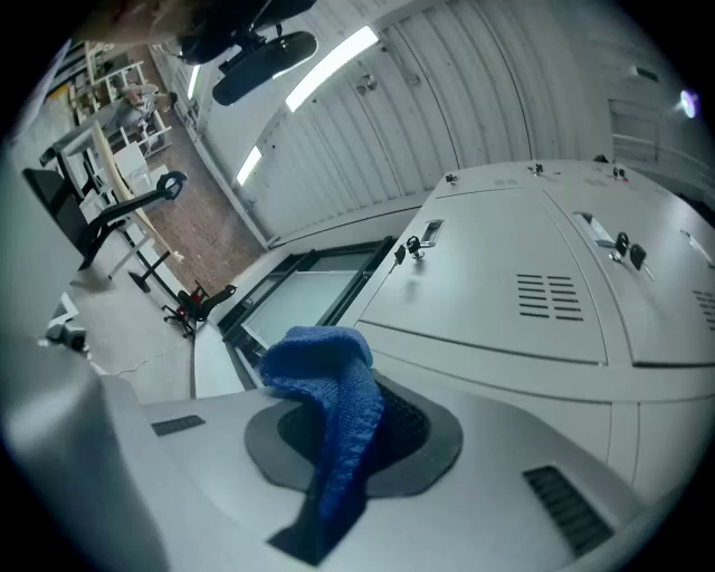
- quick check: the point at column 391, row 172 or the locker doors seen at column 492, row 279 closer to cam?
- The locker doors seen at column 492, row 279
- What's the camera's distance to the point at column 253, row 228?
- 3.83 m
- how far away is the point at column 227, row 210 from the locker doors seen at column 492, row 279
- 5.10 m
